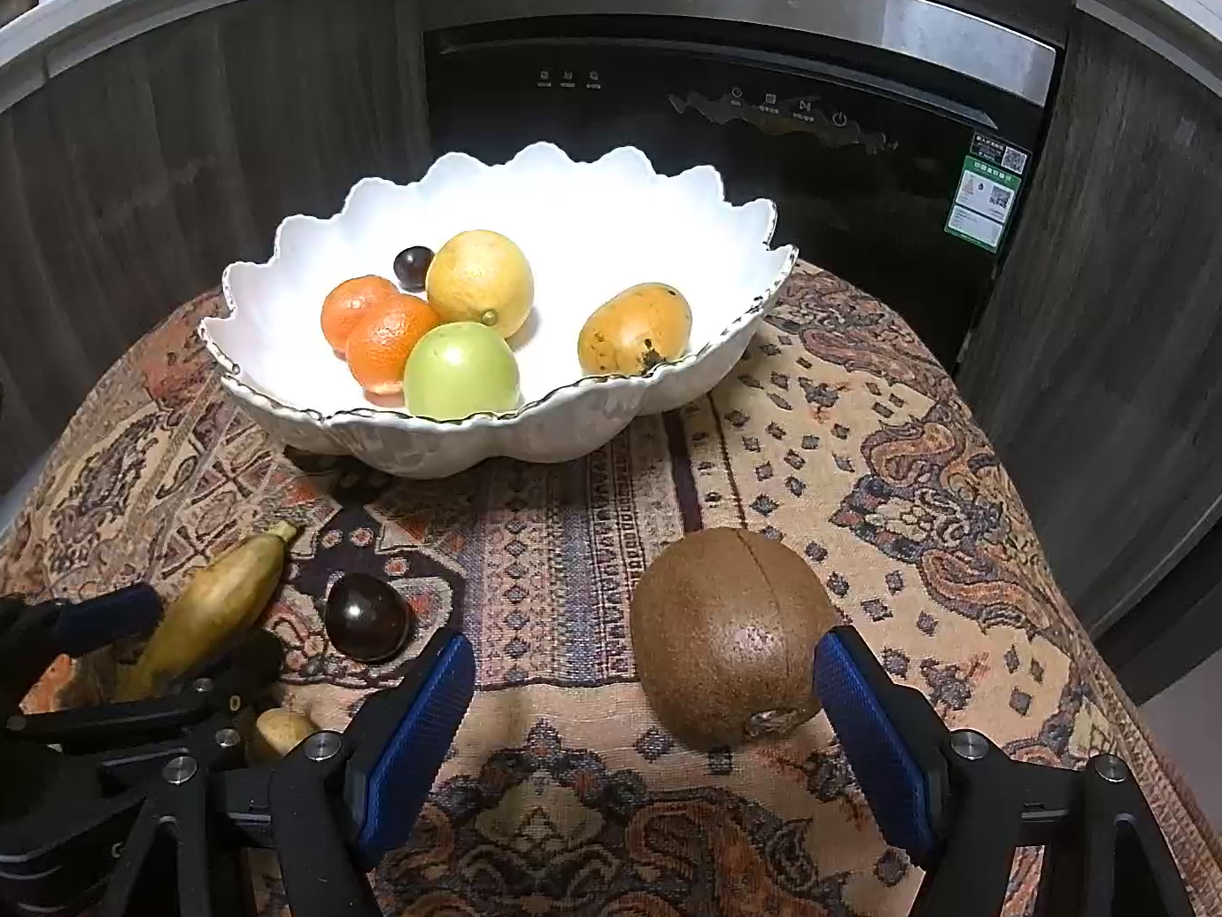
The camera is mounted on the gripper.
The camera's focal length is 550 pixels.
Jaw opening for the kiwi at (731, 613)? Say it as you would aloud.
Fifty-four millimetres
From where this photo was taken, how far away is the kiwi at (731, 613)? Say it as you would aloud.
One hundred twenty-eight millimetres
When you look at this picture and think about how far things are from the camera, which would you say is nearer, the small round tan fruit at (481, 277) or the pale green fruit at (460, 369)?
The pale green fruit
